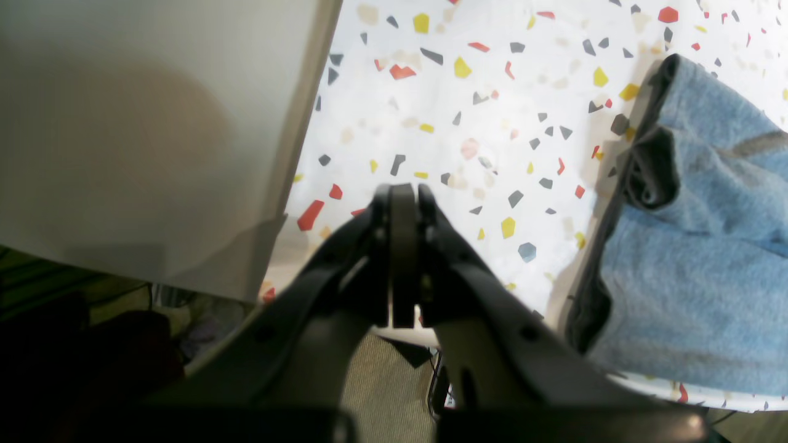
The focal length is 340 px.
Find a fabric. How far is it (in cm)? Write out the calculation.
Location: (693, 266)
Opposite edges: (686, 381), (728, 88)
Size in pixels = sqrt((728 - 686)^2 + (381 - 88)^2) = 296 px
Real size ≈ 21.8 cm
Distance = focal length * real size / size in pixels = 340 * 21.8 / 296 = 25.0 cm
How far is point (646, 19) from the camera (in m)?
0.23
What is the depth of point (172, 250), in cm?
20.4
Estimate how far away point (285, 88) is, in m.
0.20
